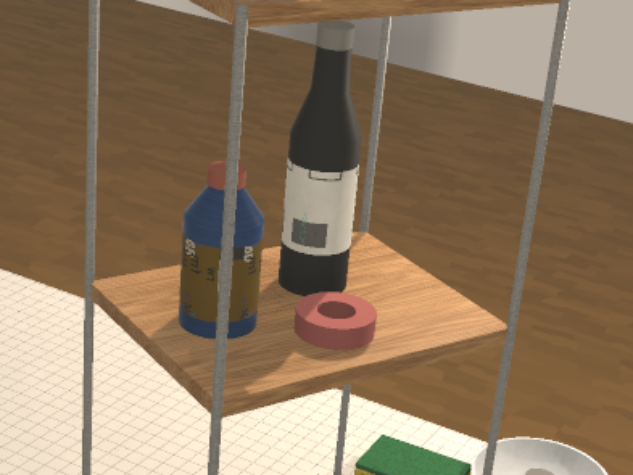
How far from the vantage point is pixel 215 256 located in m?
1.054

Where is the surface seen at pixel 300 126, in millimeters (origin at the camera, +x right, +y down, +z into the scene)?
(-13, -91, 1121)

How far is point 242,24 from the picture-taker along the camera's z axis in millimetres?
878

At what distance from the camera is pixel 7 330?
1709 millimetres

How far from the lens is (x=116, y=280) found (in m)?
1.164

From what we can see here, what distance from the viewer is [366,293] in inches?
46.53

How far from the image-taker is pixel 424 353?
1098mm

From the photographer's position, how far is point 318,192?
112.8 centimetres

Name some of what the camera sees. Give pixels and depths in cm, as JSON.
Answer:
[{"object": "bottle", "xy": [206, 258], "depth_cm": 105.6}]

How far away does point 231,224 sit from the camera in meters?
0.934
